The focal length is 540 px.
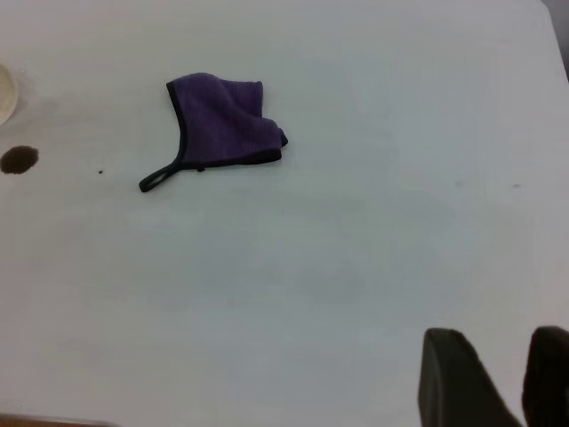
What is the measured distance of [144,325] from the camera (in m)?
0.478

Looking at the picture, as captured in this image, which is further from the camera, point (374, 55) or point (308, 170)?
point (374, 55)

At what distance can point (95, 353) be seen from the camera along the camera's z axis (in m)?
0.465

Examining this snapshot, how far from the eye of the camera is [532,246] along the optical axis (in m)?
0.527

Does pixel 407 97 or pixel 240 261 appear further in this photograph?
pixel 407 97

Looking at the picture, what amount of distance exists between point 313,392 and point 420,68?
403 mm

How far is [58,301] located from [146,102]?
243 mm

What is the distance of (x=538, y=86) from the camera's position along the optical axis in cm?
63.6

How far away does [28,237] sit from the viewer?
0.521m

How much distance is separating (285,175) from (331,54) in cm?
18.8

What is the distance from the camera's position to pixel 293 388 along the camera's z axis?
453mm

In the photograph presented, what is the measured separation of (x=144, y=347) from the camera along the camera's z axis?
1.536 ft

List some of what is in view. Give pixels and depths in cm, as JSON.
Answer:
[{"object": "stain", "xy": [17, 158], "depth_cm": 56.8}, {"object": "rag", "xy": [221, 120], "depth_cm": 59.2}]

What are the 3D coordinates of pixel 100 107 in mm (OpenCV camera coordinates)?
(-200, -124, 606)

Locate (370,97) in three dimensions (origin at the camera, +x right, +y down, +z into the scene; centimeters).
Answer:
(10.4, -13.9, 62.3)

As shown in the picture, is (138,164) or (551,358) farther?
(138,164)

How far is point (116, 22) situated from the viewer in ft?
2.220

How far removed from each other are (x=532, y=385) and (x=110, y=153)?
51.8cm
